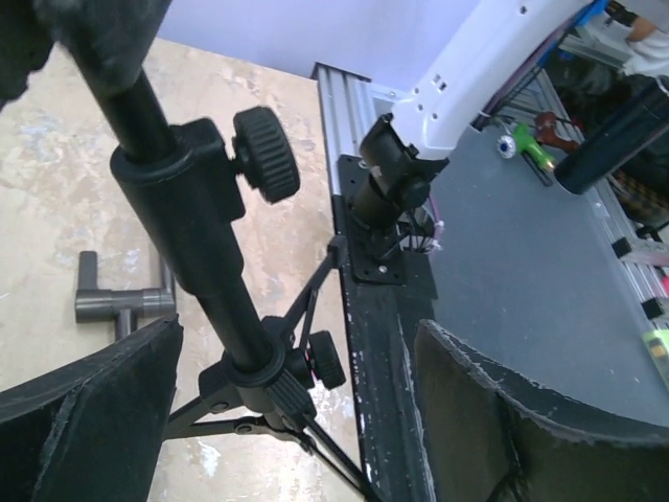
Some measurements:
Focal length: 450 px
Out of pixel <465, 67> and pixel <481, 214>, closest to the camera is pixel <465, 67>.
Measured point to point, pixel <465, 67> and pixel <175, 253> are 0.362 meters apart.
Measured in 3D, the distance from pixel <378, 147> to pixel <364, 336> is 0.202 meters.
